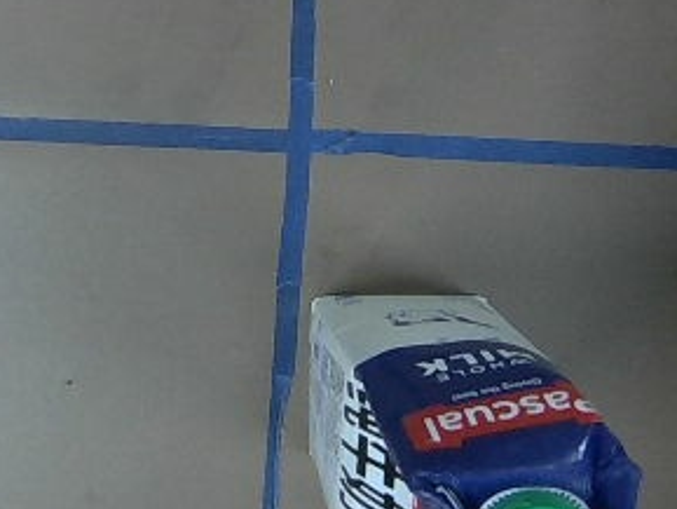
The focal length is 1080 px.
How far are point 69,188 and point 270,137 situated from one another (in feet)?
0.291

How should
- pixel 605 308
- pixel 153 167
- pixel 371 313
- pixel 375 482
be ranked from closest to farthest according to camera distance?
pixel 375 482
pixel 371 313
pixel 153 167
pixel 605 308

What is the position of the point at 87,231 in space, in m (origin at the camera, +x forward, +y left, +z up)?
(0.456, 0.107, 0.010)

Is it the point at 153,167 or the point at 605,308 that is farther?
the point at 605,308

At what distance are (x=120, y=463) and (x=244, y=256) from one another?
0.107 metres

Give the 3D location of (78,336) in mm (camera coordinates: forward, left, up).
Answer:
(465, 112, -36)

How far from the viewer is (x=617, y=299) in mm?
490

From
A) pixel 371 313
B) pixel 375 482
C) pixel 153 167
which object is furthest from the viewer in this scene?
pixel 153 167

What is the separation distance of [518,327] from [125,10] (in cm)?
21.7

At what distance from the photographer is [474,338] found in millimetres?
374

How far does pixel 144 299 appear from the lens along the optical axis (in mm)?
465

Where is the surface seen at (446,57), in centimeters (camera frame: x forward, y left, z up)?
(45.9, -4.5, 8.3)

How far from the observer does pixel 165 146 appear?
453 mm

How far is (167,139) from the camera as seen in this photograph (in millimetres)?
453

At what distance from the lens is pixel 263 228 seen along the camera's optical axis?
465 mm

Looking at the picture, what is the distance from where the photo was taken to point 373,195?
1.536ft

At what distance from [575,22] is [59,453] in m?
0.289

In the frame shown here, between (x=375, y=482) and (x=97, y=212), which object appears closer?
(x=375, y=482)

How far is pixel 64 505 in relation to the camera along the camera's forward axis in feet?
1.574

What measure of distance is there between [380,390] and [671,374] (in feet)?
0.659

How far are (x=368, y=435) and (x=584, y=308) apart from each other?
163 mm

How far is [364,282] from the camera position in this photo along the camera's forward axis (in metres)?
0.476

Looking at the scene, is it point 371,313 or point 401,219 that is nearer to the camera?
point 371,313
